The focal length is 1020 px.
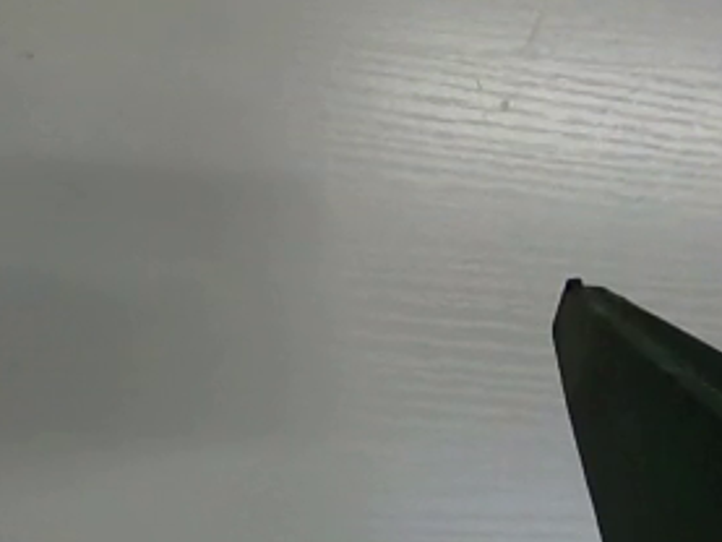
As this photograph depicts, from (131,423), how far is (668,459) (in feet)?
0.57

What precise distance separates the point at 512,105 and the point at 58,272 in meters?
0.12

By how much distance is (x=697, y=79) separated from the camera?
266 mm

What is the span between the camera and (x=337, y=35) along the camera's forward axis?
248mm

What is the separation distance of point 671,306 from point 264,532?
12.2cm

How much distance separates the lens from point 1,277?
9.68 inches

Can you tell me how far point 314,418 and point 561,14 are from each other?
120 mm

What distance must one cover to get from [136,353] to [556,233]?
0.11 m

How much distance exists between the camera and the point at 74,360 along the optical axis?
0.830ft

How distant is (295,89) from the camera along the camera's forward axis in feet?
0.82

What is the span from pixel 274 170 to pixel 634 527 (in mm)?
151

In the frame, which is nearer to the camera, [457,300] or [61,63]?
[61,63]

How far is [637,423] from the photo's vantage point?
0.387ft

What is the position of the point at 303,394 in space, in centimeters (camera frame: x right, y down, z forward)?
(-1.5, 3.1, 26.4)

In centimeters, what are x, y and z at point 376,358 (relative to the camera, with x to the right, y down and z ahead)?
(0.4, 2.2, 26.6)

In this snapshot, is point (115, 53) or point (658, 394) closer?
point (658, 394)

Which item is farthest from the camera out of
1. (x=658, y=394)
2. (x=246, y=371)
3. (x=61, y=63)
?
(x=246, y=371)

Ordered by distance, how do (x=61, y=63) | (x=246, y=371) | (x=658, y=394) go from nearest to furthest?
(x=658, y=394) → (x=61, y=63) → (x=246, y=371)

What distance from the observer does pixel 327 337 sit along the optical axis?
26.2 centimetres

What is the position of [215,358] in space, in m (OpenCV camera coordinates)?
(-0.037, 0.022, 0.259)

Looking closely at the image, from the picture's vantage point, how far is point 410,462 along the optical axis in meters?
0.27

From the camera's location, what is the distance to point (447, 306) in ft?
0.87

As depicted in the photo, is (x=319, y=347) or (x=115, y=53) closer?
(x=115, y=53)
